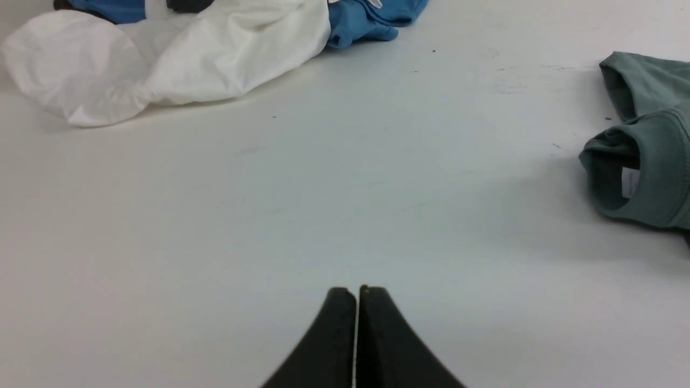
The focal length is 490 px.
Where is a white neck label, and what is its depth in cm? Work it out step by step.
Position in the image: (630, 182)
Edge pixels: (625, 197), (631, 168)
Size in the image = √((631 − 625)² + (197 − 168)²) = 30 px
Actual size ≈ 1.7 cm
Distance from the camera = focal length × actual size ÷ size in the image = 490 × 1.7 ÷ 30 = 27.8 cm
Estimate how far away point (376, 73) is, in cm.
44.3
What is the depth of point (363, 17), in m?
0.457
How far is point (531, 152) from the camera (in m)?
0.354
